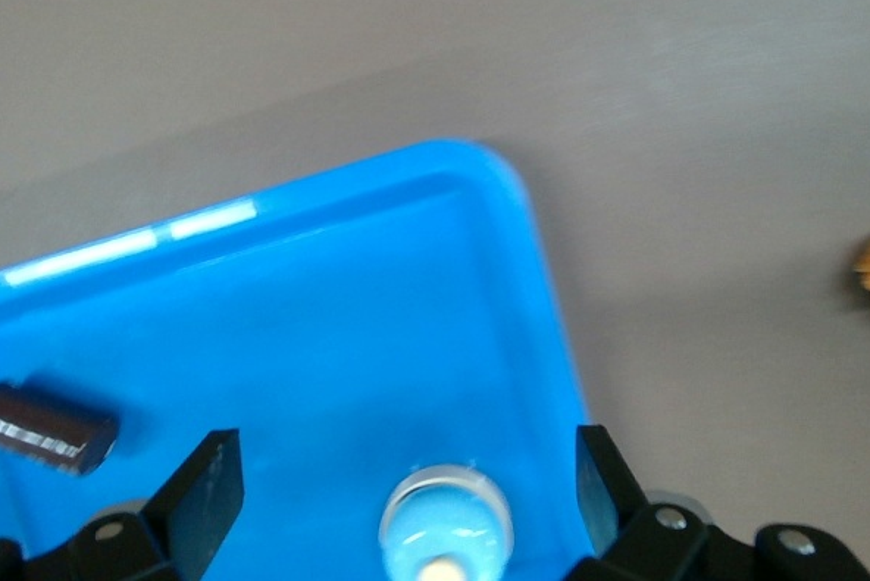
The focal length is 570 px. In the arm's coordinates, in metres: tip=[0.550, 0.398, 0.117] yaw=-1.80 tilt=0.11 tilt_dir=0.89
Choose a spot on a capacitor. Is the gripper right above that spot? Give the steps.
Capacitor: pixel (65, 434)
Spot straight below the gripper: (446, 335)
Offset right in the picture ≈ -0.187 m
Offset up in the picture ≈ -0.047 m
Picture right, in the arm's axes = (cos(yaw), sin(yaw)) = (cos(-1.80), sin(-1.80)) = (-0.227, -0.974)
Picture up, in the arm's axes = (-sin(yaw), cos(yaw)) = (0.974, -0.227)
Move = offset right × picture right + offset up × picture up = -0.187 × (-0.227, -0.974) + (-0.047) × (0.974, -0.227) = (-0.003, 0.193) m
New position = tip + move = (0.550, 0.398) + (-0.003, 0.193) = (0.547, 0.591) m
Distance to move = √((-0.003)² + 0.193²) = 0.193 m
Lined up (within 0.02 m)? 0.193 ≥ 0.02, so no
